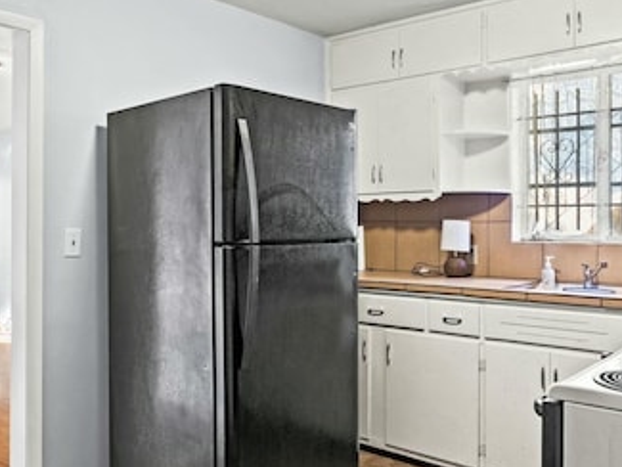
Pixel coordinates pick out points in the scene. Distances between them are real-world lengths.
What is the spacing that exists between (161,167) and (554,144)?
215cm

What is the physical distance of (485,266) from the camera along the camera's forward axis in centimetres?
375

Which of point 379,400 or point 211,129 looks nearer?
point 211,129

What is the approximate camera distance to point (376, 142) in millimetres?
3873

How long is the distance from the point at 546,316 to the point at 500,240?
2.94ft

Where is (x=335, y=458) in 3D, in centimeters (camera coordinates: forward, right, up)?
(273, 10, -94)

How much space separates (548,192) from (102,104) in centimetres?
233

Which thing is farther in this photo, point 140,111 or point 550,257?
point 550,257

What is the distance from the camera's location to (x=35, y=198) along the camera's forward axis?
105 inches

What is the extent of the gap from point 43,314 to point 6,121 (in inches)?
219

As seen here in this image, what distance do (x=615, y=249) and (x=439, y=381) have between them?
3.67 feet

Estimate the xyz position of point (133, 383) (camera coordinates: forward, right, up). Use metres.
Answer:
(2.71, -0.73, -0.62)

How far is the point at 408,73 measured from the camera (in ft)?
12.2

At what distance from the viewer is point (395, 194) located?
3.80m

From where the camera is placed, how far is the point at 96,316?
290cm

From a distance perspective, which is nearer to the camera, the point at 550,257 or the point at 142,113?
the point at 142,113

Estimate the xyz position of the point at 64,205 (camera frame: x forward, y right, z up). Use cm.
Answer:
(279, -104, 12)

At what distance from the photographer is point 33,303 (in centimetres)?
268

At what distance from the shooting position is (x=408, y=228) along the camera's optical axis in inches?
161

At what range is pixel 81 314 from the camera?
112 inches

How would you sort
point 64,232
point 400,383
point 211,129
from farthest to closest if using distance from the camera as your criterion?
point 400,383 → point 64,232 → point 211,129

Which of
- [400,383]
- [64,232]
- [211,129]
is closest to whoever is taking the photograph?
[211,129]

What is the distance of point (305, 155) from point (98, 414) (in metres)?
1.47
